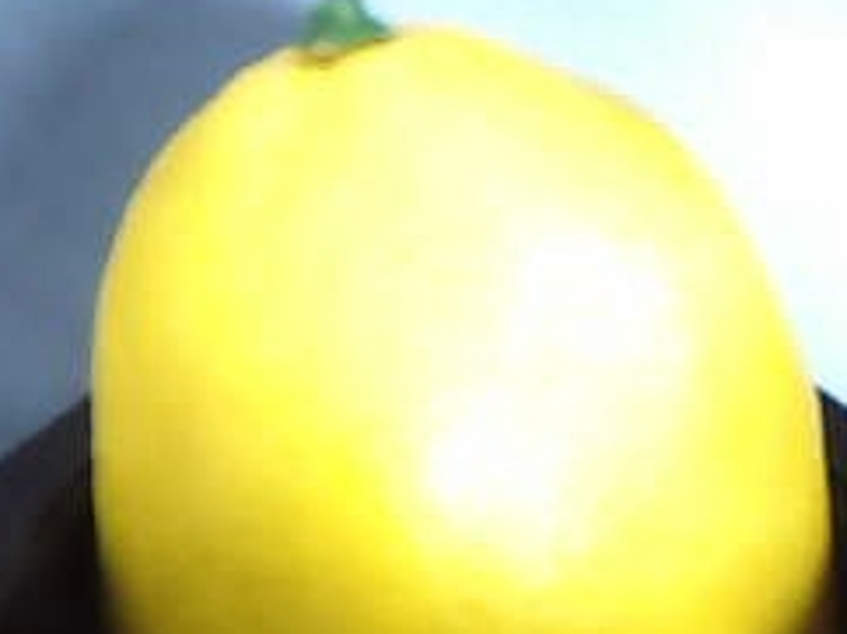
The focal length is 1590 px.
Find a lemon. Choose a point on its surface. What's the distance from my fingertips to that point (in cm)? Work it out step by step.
Where the fingertips would meet: at (469, 479), depth ≈ 12.3 cm
Lemon: at (467, 478), depth ≈ 9.3 cm
Forward = object depth - fingertip depth = 9.3 - 12.3 = -3.0 cm
Right of the fingertips ≈ 0.0 cm
Down from the fingertips ≈ -0.7 cm
Total distance = sqrt(forward^2 + right^2 + down^2) = sqrt((-3.0)^2 + 0.0^2 + (-0.7)^2) = 3.1 cm
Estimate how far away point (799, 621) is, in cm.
10.4
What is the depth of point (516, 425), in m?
0.094
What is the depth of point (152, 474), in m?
0.100
